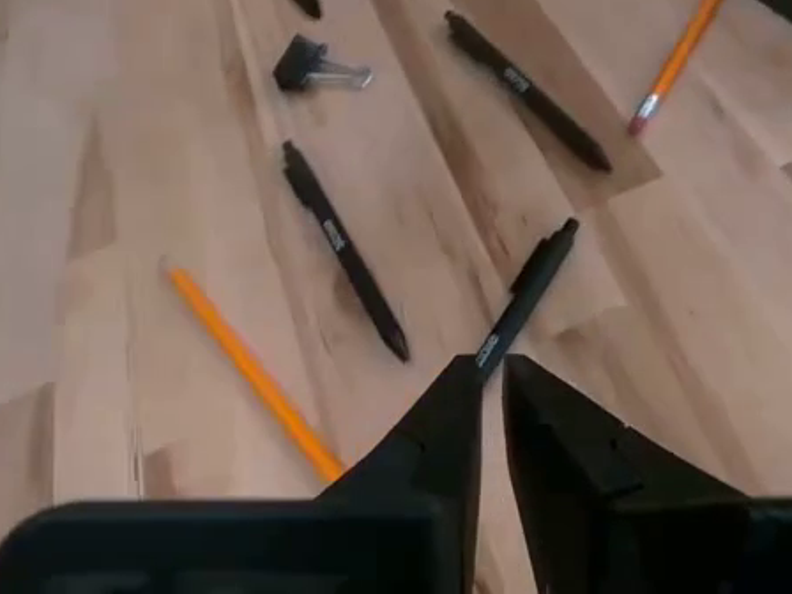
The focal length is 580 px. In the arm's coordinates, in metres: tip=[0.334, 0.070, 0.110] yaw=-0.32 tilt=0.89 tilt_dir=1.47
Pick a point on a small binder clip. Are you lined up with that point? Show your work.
Small binder clip: pixel (301, 71)
Where the gripper would land, going straight down: (559, 480)
Offset right in the picture ≈ -0.121 m
Offset up in the picture ≈ 0.222 m
Picture right, in the arm's axes = (cos(yaw), sin(yaw)) = (cos(-0.32), sin(-0.32)) = (0.949, -0.315)
Picture up, in the arm's axes = (-sin(yaw), cos(yaw)) = (0.315, 0.949)
Move = offset right × picture right + offset up × picture up = -0.121 × (0.949, -0.315) + 0.222 × (0.315, 0.949) = (-0.045, 0.249) m
New position = tip + move = (0.334, 0.070) + (-0.045, 0.249) = (0.289, 0.319) m
Distance to move = √((-0.045)² + 0.249²) = 0.253 m
Lined up (within 0.02 m)? 0.253 ≥ 0.02, so no
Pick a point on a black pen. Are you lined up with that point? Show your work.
Black pen: pixel (301, 177)
Where the gripper would land, going straight down: (559, 480)
Offset right in the picture ≈ -0.115 m
Offset up in the picture ≈ 0.151 m
Picture right, in the arm's axes = (cos(yaw), sin(yaw)) = (cos(-0.32), sin(-0.32)) = (0.949, -0.315)
Picture up, in the arm's axes = (-sin(yaw), cos(yaw)) = (0.315, 0.949)
Move = offset right × picture right + offset up × picture up = -0.115 × (0.949, -0.315) + 0.151 × (0.315, 0.949) = (-0.062, 0.180) m
New position = tip + move = (0.334, 0.070) + (-0.062, 0.180) = (0.272, 0.250) m
Distance to move = √((-0.062)² + 0.180²) = 0.190 m
Lined up (within 0.02 m)? 0.190 ≥ 0.02, so no
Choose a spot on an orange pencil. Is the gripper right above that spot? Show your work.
Orange pencil: pixel (709, 4)
Where the gripper would land, going straight down: (559, 480)
Offset right in the picture ≈ 0.098 m
Offset up in the picture ≈ 0.226 m
Picture right, in the arm's axes = (cos(yaw), sin(yaw)) = (cos(-0.32), sin(-0.32)) = (0.949, -0.315)
Picture up, in the arm's axes = (-sin(yaw), cos(yaw)) = (0.315, 0.949)
Move = offset right × picture right + offset up × picture up = 0.098 × (0.949, -0.315) + 0.226 × (0.315, 0.949) = (0.164, 0.184) m
New position = tip + move = (0.334, 0.070) + (0.164, 0.184) = (0.498, 0.254) m
Distance to move = √(0.164² + 0.184²) = 0.246 m
Lined up (within 0.02 m)? 0.246 ≥ 0.02, so no
